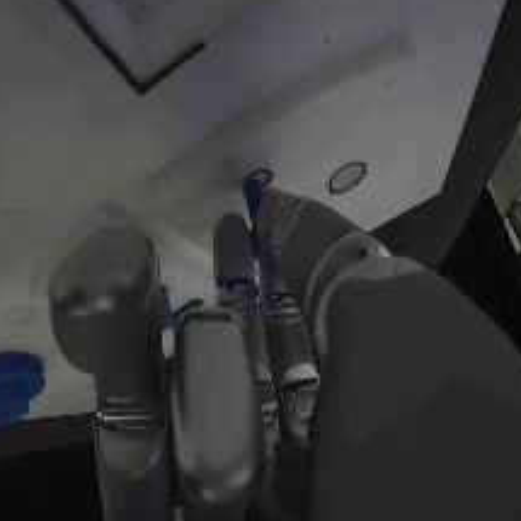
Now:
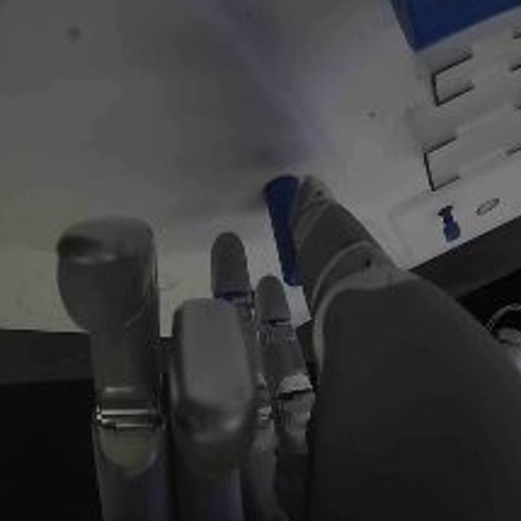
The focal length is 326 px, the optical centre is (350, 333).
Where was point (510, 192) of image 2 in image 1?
[386, 152]
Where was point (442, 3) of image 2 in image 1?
moved
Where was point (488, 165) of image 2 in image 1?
[323, 68]
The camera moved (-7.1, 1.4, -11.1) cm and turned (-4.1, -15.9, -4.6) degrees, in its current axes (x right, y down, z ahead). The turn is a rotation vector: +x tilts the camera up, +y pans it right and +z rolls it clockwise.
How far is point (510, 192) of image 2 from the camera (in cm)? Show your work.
Match in image 1: (386, 152)
Lens distortion: too large to triangulate
Depth ≈ 25.9 cm
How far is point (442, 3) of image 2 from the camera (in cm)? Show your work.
Match in image 1: it moved, so can't triangulate
Depth ≈ 6.1 cm
